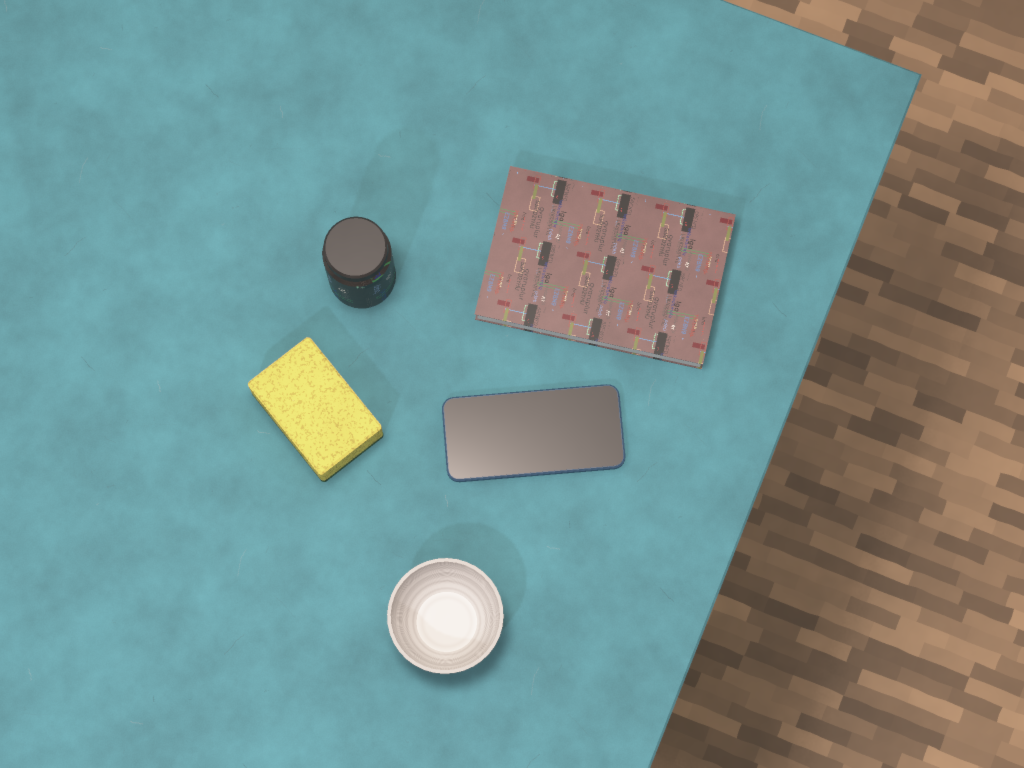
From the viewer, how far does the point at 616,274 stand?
2.42 meters

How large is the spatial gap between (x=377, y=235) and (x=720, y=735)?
1037 millimetres

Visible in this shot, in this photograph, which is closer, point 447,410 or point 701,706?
point 447,410

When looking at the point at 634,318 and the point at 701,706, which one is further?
the point at 701,706

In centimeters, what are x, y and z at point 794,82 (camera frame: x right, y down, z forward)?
(26.1, -27.9, 247.9)

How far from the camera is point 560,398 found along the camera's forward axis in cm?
240.4

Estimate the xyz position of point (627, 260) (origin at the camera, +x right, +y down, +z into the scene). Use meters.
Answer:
(0.104, -0.111, 2.421)

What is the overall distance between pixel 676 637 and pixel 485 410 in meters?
0.26

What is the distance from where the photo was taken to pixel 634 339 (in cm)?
240.4

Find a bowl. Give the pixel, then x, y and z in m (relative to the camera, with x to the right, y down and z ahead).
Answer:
[445,615], at (-0.059, 0.204, 2.364)

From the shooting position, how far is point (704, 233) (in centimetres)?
242.7

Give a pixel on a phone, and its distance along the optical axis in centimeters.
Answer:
[533, 433], 239.7 centimeters

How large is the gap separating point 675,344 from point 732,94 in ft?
0.82

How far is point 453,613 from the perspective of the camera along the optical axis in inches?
93.07

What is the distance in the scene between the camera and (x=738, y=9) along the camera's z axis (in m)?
2.50

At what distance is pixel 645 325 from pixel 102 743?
60.5cm

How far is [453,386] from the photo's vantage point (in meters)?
2.42

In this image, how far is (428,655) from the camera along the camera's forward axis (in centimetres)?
234.8

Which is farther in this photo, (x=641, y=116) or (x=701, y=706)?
(x=701, y=706)
